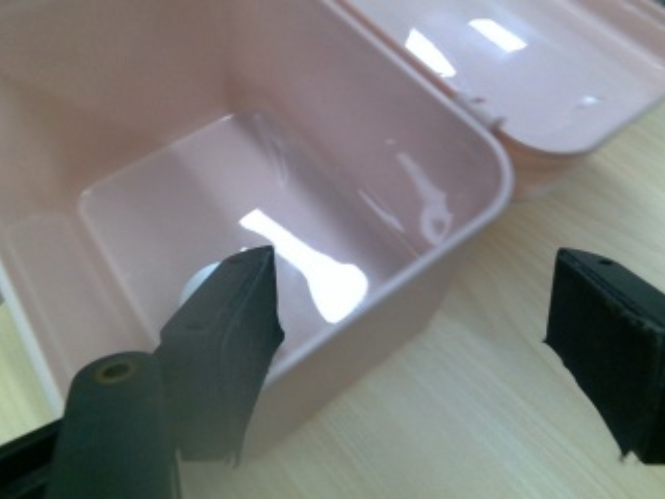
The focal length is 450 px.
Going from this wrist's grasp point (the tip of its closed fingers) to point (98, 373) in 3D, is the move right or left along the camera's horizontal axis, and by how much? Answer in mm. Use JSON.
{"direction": "left", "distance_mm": 54}

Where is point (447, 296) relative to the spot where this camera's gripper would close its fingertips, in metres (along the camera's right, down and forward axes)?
(0.052, 0.022, 0.162)

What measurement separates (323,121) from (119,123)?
0.131 m

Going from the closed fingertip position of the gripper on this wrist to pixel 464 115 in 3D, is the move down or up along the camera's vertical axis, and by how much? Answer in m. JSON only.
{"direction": "up", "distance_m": 0.060}

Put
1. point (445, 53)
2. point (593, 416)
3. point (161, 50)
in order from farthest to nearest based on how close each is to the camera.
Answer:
1. point (445, 53)
2. point (161, 50)
3. point (593, 416)

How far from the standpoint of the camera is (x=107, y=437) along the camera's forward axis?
0.190 feet

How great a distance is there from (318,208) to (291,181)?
0.029m

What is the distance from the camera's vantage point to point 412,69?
0.191m

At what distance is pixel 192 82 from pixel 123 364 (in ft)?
0.923

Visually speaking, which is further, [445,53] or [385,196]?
[445,53]

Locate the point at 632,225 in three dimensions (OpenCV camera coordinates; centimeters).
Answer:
(20.5, -1.6, 29.0)

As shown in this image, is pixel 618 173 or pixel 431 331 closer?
pixel 431 331

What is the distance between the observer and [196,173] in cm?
32.1

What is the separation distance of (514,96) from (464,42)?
0.226ft

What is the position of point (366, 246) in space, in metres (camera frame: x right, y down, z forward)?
(0.023, -0.002, 0.288)

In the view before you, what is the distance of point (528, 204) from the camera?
0.301m

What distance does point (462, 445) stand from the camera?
23.3 centimetres

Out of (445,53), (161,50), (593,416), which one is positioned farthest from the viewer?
(445,53)

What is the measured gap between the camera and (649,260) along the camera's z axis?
0.278 m

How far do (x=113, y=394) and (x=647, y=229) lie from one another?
13.11 inches

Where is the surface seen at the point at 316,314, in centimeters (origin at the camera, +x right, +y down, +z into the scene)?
(-0.8, 3.9, 26.9)

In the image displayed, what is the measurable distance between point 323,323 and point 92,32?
0.669 ft

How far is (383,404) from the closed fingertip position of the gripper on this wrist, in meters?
0.155

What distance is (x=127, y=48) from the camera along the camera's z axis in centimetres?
27.3

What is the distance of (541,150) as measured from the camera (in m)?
0.179

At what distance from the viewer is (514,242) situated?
28.9cm
